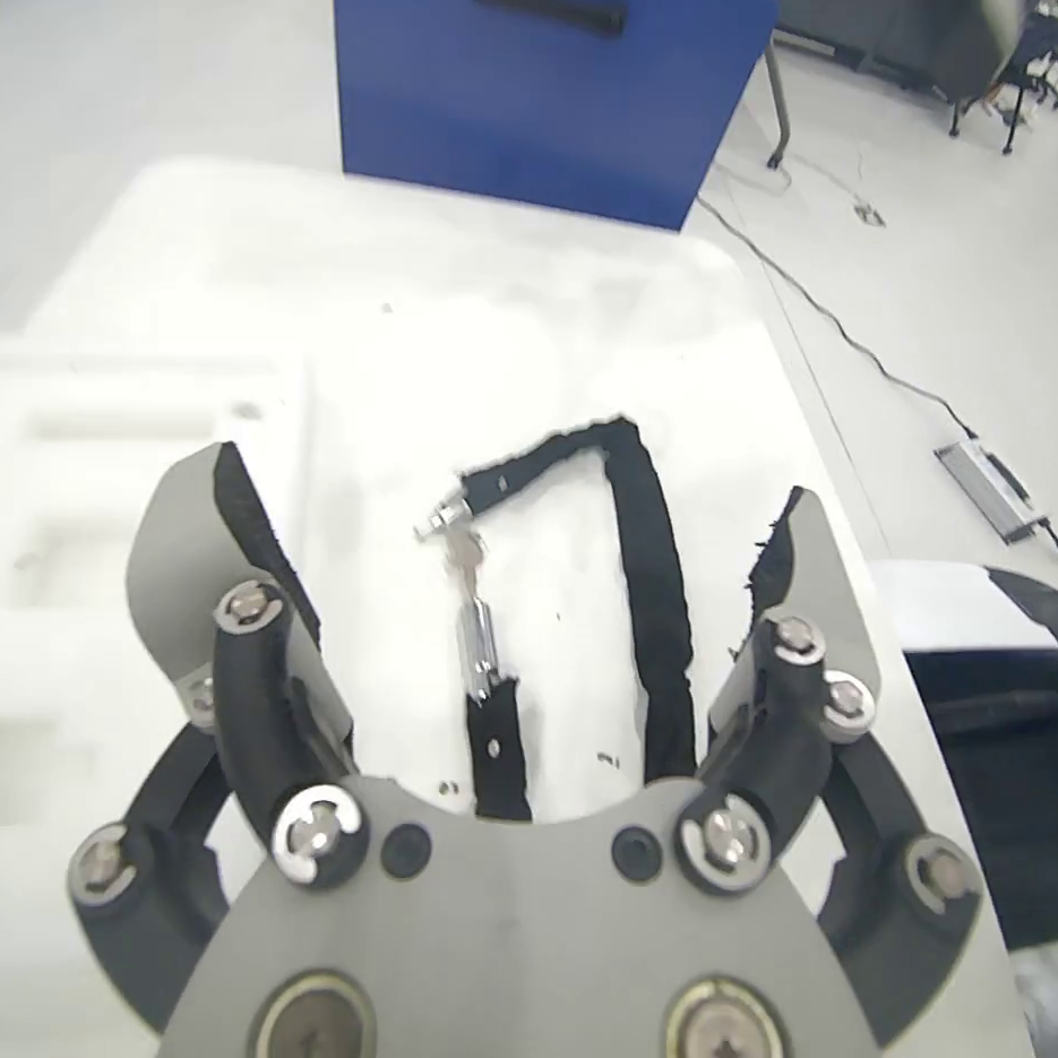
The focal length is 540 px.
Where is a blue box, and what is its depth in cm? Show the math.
Location: (535, 70)
Edges: (334, 2), (749, 76)
Size in the image = sqrt((749 - 334)^2 + (76 - 2)^2) = 422 px
True size ≈ 40.4 cm
Distance = focal length * true size / size in the image = 540 * 40.4 / 422 = 51.7 cm
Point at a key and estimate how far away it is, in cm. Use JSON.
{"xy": [464, 553], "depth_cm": 32.4}
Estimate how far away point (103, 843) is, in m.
0.066
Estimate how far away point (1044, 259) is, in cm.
244.2
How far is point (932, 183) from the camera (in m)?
2.635
